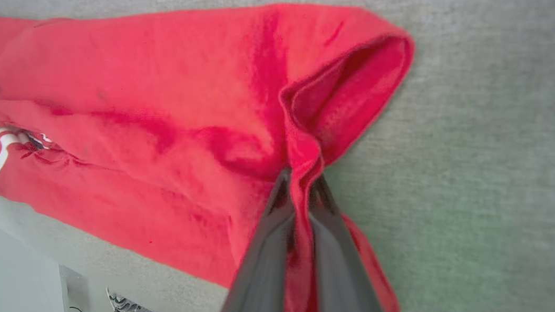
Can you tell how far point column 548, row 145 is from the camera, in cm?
7.2 cm
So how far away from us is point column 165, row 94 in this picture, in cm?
13.6 cm
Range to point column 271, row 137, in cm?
10.9 cm
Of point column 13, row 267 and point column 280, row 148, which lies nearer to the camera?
point column 280, row 148
